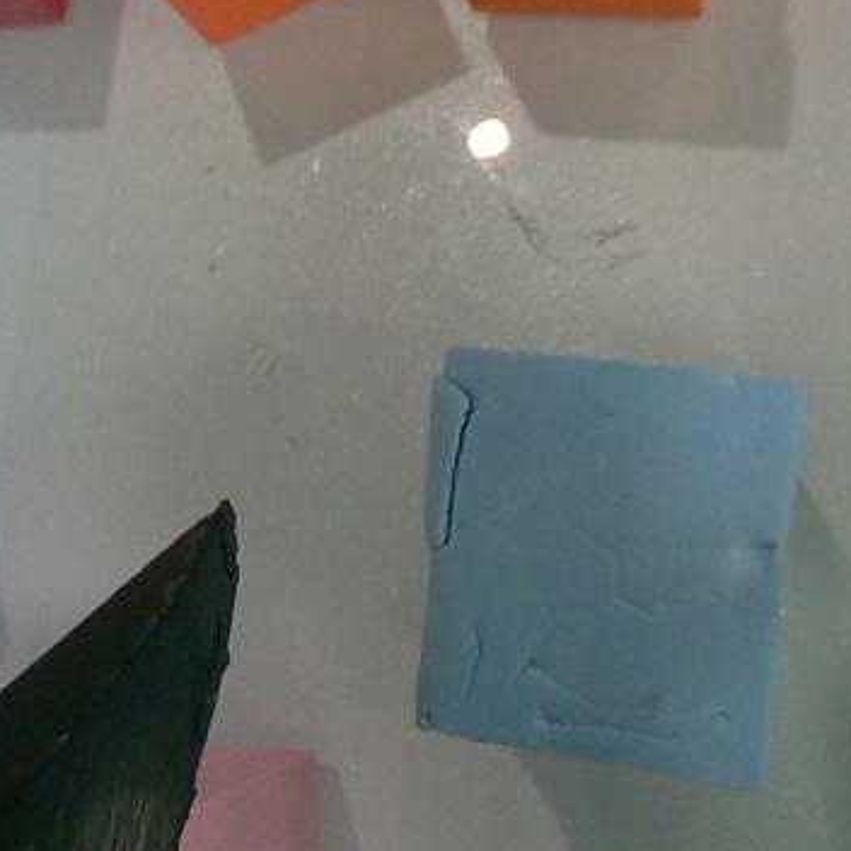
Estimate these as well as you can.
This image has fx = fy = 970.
[request] Ignore everything else; how wide is the blue foam cube located at 605,496 (centimetres)?
[reply] 5 centimetres
[request] Please report the distance between the lens and the blue foam cube located at 605,496.
[A] 3 centimetres
[B] 7 centimetres
[C] 31 centimetres
[D] 15 centimetres
[reply] D
